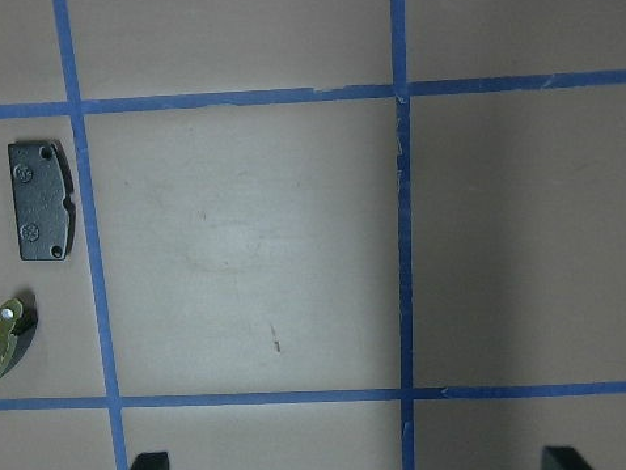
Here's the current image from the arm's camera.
lens-to-point at (261, 269) distance:
18.5 inches
range to the point at (377, 149):
17.7 inches
depth at the point at (229, 29):
17.1 inches
depth at the point at (28, 22):
17.2 inches
the point at (321, 249) depth:
18.3 inches
sensor-to-point at (194, 312) distance:
18.8 inches
